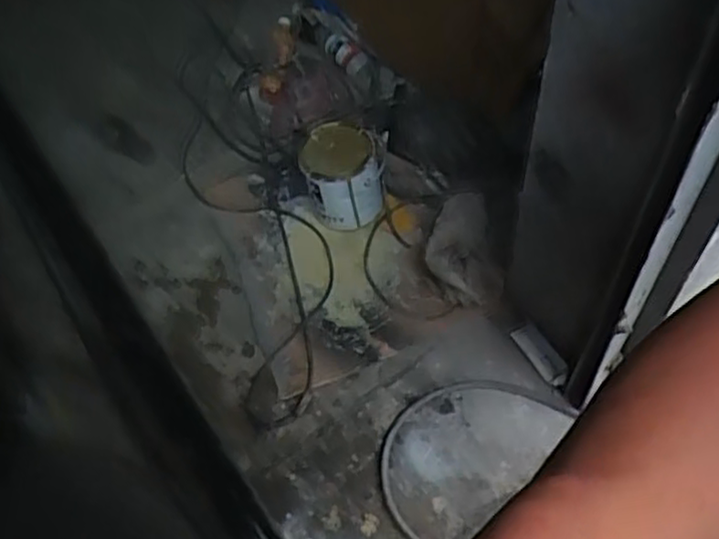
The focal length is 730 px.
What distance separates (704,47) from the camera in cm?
65.7

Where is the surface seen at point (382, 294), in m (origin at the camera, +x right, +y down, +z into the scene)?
(0.044, 0.048, 1.397)

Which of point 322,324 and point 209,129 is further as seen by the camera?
point 209,129

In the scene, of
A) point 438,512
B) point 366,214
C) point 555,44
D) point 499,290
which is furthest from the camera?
point 366,214

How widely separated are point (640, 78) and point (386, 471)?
75.2cm

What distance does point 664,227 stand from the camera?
2.730 feet

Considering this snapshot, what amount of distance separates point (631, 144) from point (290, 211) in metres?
0.81

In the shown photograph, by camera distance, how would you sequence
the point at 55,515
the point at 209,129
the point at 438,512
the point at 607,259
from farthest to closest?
1. the point at 209,129
2. the point at 438,512
3. the point at 607,259
4. the point at 55,515

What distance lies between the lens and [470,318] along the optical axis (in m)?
1.37

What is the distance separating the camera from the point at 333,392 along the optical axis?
4.309 feet

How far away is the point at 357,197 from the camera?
142.0 centimetres

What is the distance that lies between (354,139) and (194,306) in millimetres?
449

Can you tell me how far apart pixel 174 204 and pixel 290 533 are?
2.357 ft

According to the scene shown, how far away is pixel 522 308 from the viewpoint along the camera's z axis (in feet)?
4.51

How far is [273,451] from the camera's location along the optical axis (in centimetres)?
126.4

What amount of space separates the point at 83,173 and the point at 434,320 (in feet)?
2.59

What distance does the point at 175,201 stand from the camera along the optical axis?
1538mm

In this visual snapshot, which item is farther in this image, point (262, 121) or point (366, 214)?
point (262, 121)

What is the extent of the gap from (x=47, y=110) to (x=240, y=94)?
413 millimetres

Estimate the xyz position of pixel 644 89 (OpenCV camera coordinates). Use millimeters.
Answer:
(306, -193, 788)

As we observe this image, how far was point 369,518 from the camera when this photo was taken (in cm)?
119.6

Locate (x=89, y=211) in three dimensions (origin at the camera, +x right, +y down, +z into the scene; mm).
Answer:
(-541, -116, 1460)

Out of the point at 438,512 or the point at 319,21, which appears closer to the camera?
the point at 438,512
